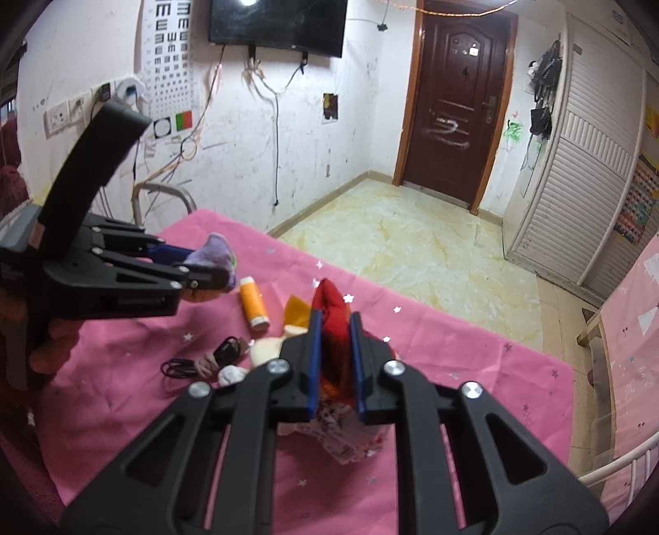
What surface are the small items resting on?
They are on a surface covered with a pink cloth that has small star shapes on it.

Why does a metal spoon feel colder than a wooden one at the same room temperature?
Metal conducts heat away from your hand faster than wood does.

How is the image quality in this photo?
The room is evenly lit and mostly clear, with wide-angle distortion and dark corners.

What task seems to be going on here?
Hand-held grippers seem to be picking up small items from a table, with one gripping a red object.

distance the spot at <332, 329> and the orange tube at <253, 303>
(in inches) A rough figure will do.
5

Which has the larger distance to the camera, the spot at <279, 248> or the orange tube at <253, 303>?
spot at <279, 248>

